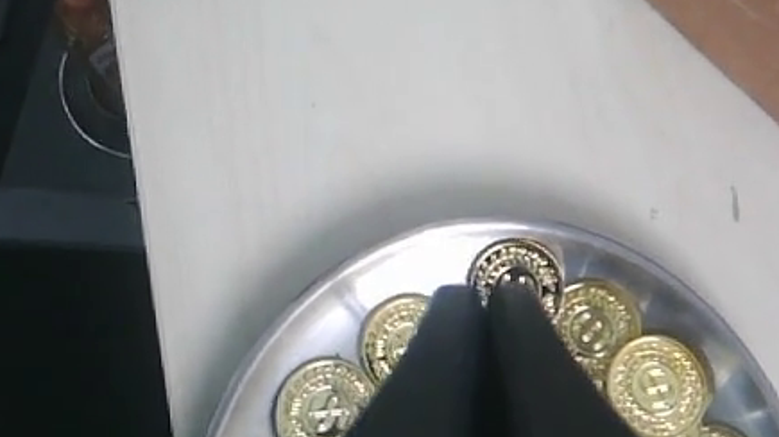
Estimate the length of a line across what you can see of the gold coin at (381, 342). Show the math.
True span ~ 2.9 cm
Opposite edges: (367, 369), (407, 295)
Span in pixels = sqrt((407 - 367)**2 + (369 - 295)**2) = 84 px
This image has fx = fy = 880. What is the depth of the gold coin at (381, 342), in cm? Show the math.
Distance = focal length * true span / span in pixels = 880 * 2.9 / 84 = 30.4 cm
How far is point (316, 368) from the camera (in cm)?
30.6
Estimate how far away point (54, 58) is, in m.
1.003
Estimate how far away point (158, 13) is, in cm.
35.6
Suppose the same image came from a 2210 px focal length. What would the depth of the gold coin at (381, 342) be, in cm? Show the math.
Distance = focal length * true span / span in pixels = 2210 * 2.9 / 84 = 76.3 cm
